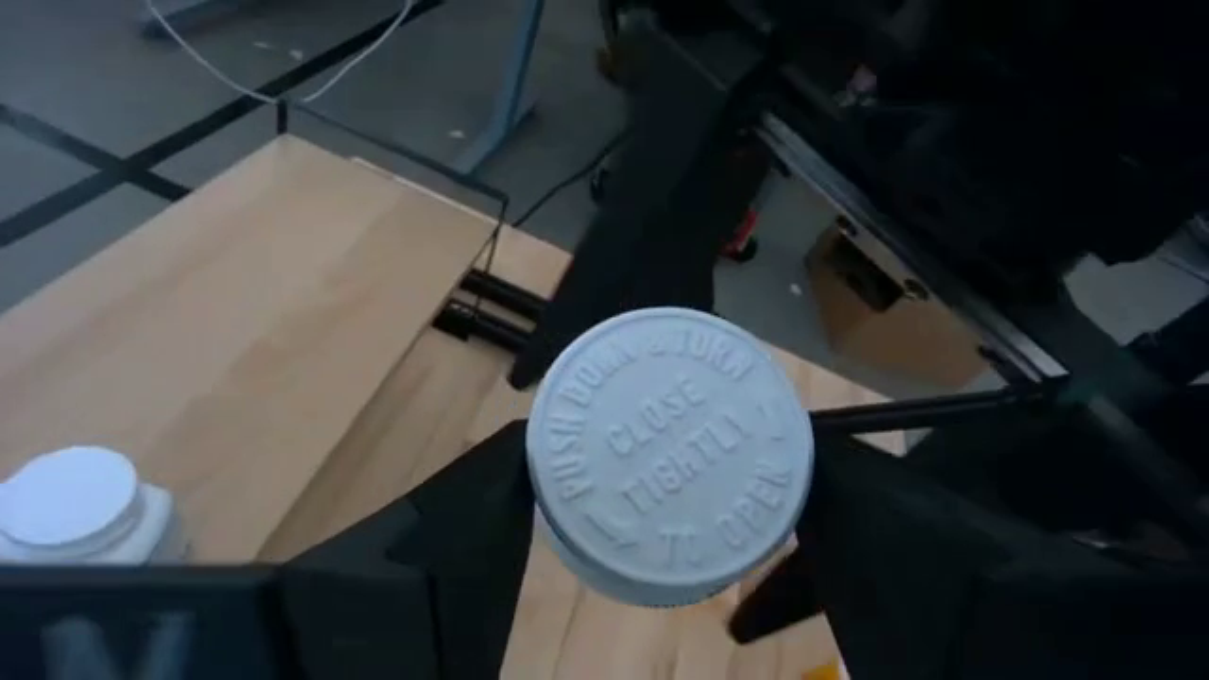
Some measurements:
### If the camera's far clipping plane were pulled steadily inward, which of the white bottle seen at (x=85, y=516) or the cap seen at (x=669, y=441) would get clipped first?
the white bottle

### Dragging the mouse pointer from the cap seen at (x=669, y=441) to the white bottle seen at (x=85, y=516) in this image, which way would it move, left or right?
left

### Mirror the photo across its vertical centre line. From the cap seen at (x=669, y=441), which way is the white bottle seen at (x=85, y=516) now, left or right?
right

